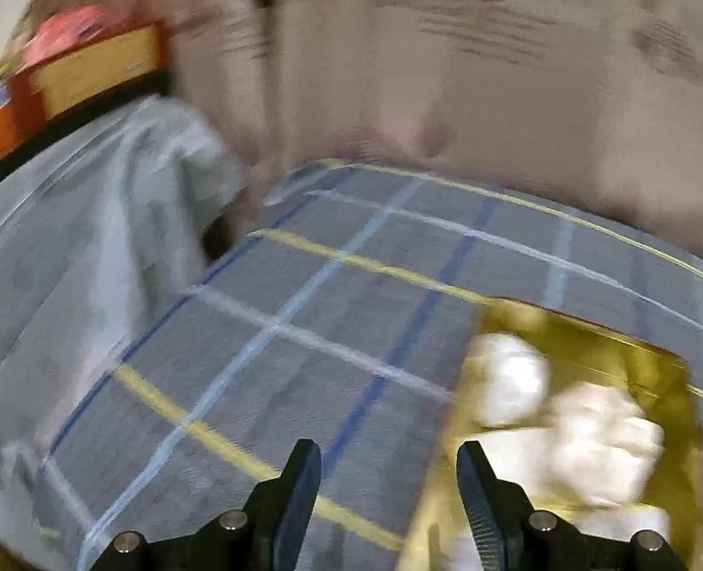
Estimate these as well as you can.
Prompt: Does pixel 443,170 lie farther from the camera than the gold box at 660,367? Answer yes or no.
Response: Yes.

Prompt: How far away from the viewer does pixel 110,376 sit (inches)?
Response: 10.6

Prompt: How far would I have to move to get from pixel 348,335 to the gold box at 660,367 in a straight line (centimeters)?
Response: 25.4

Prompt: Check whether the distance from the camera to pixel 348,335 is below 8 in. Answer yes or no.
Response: No.

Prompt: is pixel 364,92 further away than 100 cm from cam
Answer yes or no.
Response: No.

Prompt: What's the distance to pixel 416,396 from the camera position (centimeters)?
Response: 24.7

